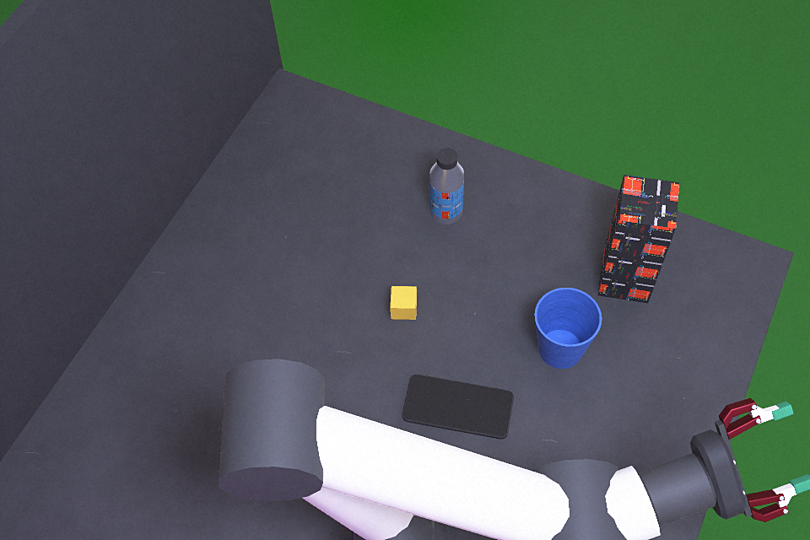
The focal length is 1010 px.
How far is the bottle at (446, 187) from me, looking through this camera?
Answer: 147 centimetres.
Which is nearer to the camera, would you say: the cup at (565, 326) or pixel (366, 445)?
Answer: Pixel (366, 445).
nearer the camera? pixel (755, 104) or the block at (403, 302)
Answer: The block at (403, 302).
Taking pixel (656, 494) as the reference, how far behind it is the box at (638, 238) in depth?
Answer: 37 centimetres.
